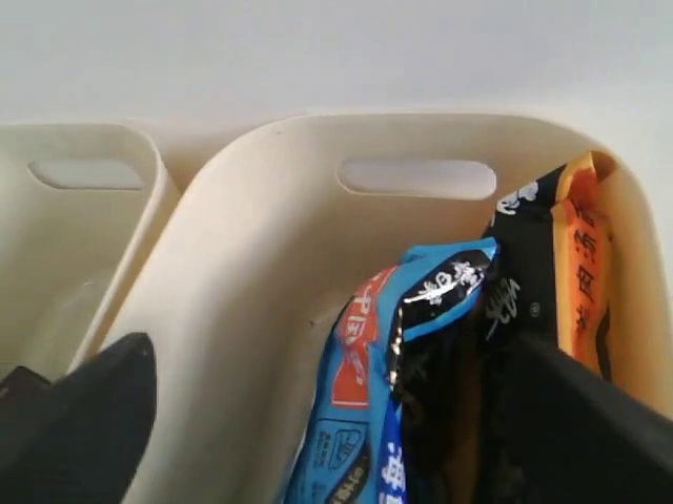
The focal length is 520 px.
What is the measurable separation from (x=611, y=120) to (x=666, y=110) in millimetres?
18

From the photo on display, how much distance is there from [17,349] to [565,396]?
372 millimetres

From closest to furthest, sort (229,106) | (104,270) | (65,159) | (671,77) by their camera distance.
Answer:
1. (671,77)
2. (229,106)
3. (65,159)
4. (104,270)

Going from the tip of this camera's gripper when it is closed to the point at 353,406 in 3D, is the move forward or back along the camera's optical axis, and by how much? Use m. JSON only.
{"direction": "forward", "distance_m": 0.048}

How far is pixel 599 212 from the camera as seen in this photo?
17.6 cm

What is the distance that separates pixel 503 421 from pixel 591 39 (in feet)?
0.442

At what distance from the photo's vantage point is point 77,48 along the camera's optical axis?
0.739 ft

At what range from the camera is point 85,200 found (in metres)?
0.317

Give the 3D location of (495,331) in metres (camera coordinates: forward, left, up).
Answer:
(0.172, -0.053, -0.034)

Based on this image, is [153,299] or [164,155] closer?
[153,299]

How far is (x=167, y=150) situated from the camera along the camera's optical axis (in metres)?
0.259

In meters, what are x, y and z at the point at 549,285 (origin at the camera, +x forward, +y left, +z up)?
(0.162, -0.067, -0.017)

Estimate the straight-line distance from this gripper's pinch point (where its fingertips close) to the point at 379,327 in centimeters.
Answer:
5.5

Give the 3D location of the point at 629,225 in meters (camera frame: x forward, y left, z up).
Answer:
(0.167, -0.094, 0.001)

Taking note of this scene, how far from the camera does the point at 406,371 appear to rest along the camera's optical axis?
0.169 metres

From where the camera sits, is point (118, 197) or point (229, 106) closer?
point (229, 106)

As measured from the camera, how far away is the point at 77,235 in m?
0.338

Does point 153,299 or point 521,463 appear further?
point 153,299

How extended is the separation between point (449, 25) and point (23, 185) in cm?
26.6

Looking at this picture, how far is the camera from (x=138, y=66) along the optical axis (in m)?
0.228

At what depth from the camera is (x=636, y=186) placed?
167 mm

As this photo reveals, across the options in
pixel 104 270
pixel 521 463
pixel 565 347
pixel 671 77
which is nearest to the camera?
pixel 521 463

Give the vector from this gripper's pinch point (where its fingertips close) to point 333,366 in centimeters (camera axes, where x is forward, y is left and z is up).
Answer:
(6.4, 0.0, -1.7)

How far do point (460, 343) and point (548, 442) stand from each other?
93 millimetres

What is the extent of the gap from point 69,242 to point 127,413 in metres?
0.287

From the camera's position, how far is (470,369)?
0.179 m

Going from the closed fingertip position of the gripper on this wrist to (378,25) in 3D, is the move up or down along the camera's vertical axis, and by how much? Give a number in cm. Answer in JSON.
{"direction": "up", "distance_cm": 10.5}
